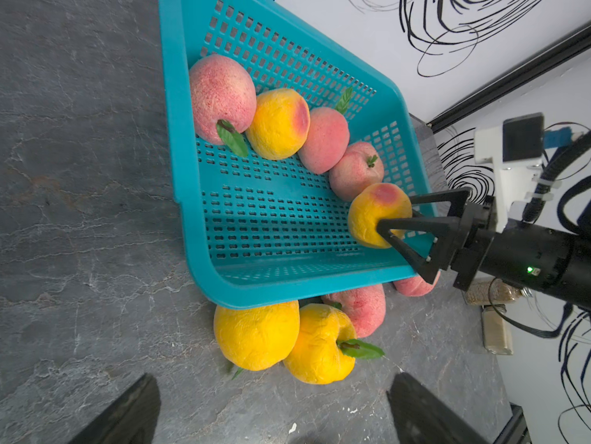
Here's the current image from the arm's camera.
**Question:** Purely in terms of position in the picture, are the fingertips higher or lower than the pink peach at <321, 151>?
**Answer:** lower

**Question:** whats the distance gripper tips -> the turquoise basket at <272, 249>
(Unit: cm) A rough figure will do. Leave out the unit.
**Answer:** 22

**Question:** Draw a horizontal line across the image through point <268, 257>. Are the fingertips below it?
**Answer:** yes

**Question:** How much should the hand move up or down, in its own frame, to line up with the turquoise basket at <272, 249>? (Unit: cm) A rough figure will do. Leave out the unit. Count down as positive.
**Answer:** 6

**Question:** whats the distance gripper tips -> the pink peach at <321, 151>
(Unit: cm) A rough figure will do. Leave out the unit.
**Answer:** 28

